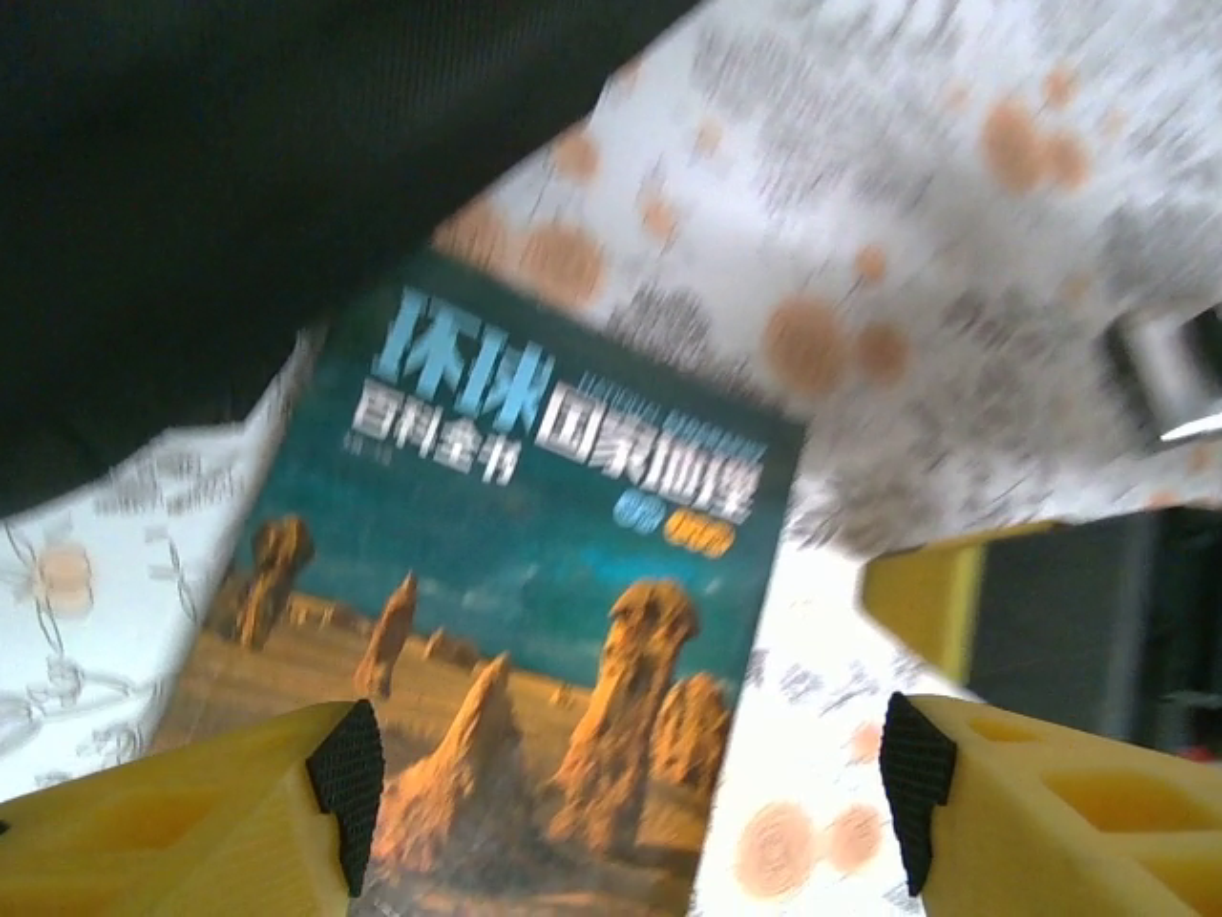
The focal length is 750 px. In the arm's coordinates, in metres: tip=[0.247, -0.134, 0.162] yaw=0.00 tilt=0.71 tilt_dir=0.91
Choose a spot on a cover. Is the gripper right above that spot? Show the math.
Cover: at (516, 631)
Going straight down, the gripper lands at: (406, 619)
Gap right in the image ≈ 0.033 m
Gap up in the image ≈ -0.006 m
Image right, in the arm's axes = (cos(yaw), sin(yaw)) = (cos(0.00), sin(0.00)) = (1.000, 0.000)
Image up, in the arm's axes = (-sin(yaw), cos(yaw)) = (0.000, 1.000)
Move = gap right × image right + gap up × image up = 0.033 × (1.000, 0.000) + (-0.006) × (0.000, 1.000) = (0.033, -0.006) m
New position = tip + move = (0.247, -0.134) + (0.033, -0.006) = (0.280, -0.140) m
Length of the move = √(0.033² + (-0.006)²) = 0.034 m
Lined up (within 0.02 m)? 0.034 ≥ 0.02, so no
